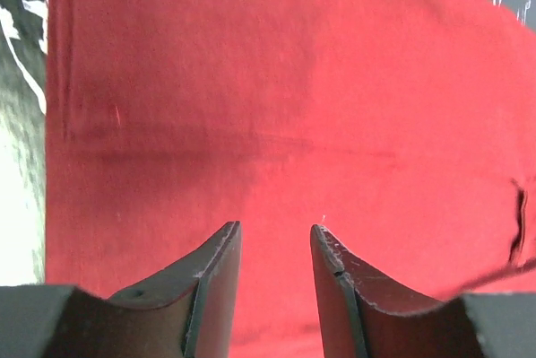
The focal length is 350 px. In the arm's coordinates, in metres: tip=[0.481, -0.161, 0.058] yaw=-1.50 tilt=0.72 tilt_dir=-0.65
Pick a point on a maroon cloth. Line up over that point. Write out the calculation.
Maroon cloth: at (381, 106)
Spot straight below the gripper: (236, 201)
Error right in the image ≈ 0.092 m
Error up in the image ≈ 0.045 m
Image right, in the arm's axes = (cos(yaw), sin(yaw)) = (cos(-1.50), sin(-1.50)) = (0.071, -0.997)
Image up, in the arm's axes = (-sin(yaw), cos(yaw)) = (0.997, 0.071)
Move = error right × image right + error up × image up = 0.092 × (0.071, -0.997) + 0.045 × (0.997, 0.071) = (0.051, -0.089) m
New position = tip + move = (0.481, -0.161) + (0.051, -0.089) = (0.532, -0.250) m
Length of the move = √(0.051² + (-0.089)²) = 0.103 m
Lined up already (within 0.02 m)? 0.103 ≥ 0.02, so no
